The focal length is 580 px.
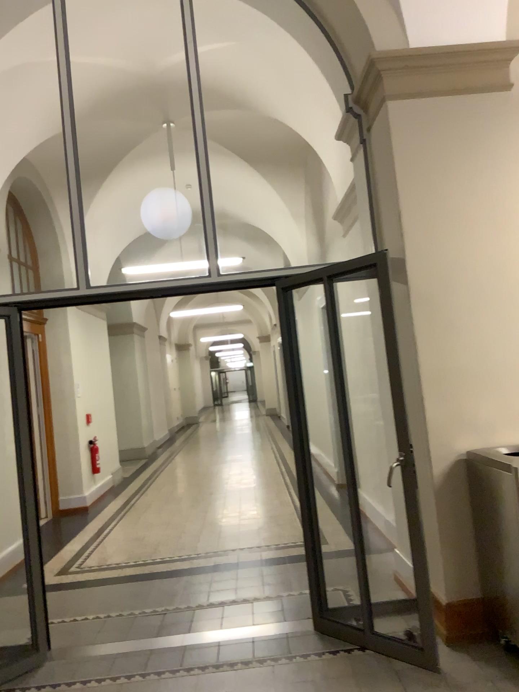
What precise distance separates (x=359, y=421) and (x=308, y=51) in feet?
8.81

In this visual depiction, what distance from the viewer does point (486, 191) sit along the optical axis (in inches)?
129

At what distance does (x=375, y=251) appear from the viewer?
305 cm

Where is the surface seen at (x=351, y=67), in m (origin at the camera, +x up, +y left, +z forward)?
(1.71, -0.59, 3.64)

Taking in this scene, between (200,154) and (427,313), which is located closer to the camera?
(427,313)

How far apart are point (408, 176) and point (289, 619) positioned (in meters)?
2.76

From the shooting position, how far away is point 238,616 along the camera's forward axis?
3.68 meters

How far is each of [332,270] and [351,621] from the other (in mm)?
1949

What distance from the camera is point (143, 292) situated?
3.68 meters

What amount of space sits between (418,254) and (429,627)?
1969 millimetres

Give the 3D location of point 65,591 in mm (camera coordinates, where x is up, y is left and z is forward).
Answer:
(-1918, 1463, 4367)

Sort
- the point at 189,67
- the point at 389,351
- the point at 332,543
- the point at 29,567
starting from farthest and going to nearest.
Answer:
1. the point at 332,543
2. the point at 189,67
3. the point at 29,567
4. the point at 389,351

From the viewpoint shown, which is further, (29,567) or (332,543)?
(332,543)

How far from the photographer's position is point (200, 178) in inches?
146

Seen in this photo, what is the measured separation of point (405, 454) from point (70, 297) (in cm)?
224

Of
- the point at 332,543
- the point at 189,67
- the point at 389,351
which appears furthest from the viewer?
the point at 332,543

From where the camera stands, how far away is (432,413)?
318 cm

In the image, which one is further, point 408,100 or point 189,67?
point 189,67

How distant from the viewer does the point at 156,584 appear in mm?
4387

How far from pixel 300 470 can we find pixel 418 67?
2450 mm

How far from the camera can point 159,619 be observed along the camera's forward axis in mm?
3758

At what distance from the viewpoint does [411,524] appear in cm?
290

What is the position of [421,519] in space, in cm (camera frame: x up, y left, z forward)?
(-99, -89, 316)
